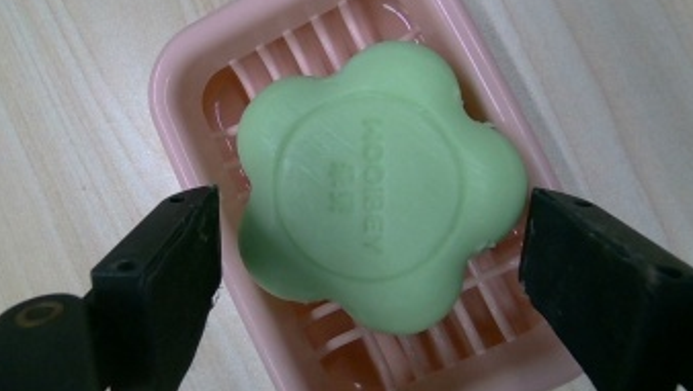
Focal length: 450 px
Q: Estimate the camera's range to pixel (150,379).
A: 6.5 centimeters
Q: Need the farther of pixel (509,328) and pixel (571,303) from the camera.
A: Pixel (509,328)
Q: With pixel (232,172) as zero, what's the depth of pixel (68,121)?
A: 3.5 centimeters
